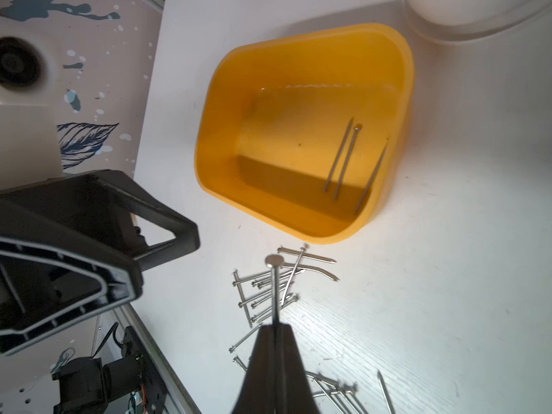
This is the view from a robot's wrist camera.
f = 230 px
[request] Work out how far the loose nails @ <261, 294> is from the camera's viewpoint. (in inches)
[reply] About 11.9 inches.
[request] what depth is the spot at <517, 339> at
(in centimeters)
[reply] About 16.2 centimeters.
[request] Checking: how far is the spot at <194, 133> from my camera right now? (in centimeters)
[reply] About 43.3 centimeters.
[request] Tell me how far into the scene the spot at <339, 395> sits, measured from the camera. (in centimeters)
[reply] About 23.5 centimeters.
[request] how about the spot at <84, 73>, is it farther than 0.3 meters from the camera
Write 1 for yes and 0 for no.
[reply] 1
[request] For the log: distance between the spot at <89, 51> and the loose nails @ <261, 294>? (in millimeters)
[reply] About 631 millimeters.
